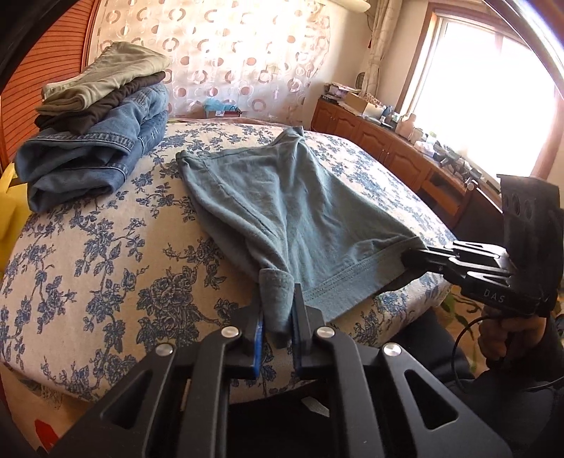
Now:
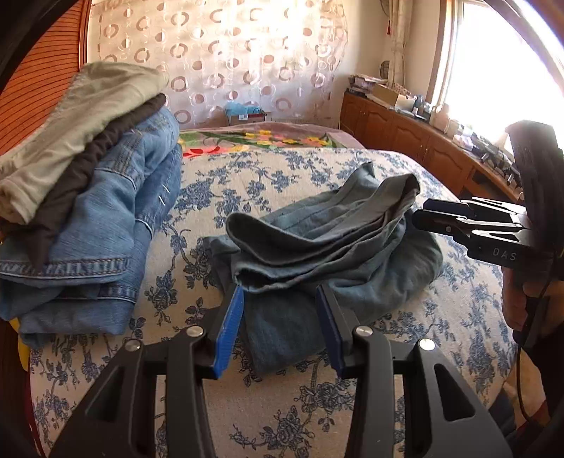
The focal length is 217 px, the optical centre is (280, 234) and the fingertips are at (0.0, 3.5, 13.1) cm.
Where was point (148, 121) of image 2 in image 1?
[153, 86]
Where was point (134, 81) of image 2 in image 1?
[149, 59]
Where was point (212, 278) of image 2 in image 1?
[177, 175]
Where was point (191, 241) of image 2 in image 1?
[167, 160]
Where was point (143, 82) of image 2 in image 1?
[155, 60]
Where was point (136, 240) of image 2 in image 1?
[137, 141]
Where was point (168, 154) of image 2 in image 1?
[159, 113]
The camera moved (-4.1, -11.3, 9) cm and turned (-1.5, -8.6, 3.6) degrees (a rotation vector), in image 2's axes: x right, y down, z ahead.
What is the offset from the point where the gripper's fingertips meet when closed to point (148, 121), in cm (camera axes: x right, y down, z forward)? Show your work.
Match in image 1: (153, 86)
Lens distortion: too large to triangulate
Depth by eye ≈ 17.0 cm
Right of the camera ≈ -13.5 cm
Down from the camera ≈ -11.6 cm
From the fingertips = (right, down, depth) - fingertips = (-13.5, -11.6, 17.0) - (0.0, 3.5, 13.1) = (-13.5, -15.1, 3.9) cm
Between the fingers? no
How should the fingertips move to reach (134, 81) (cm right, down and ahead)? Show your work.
Match in image 1: (149, 59)
Lens distortion: too large to triangulate
Depth by eye ≈ 13.6 cm
Right of the camera ≈ -14.4 cm
Down from the camera ≈ -15.1 cm
From the fingertips = (right, down, depth) - fingertips = (-14.4, -15.1, 13.6) - (0.0, 3.5, 13.1) = (-14.4, -18.6, 0.5) cm
Between the fingers? no
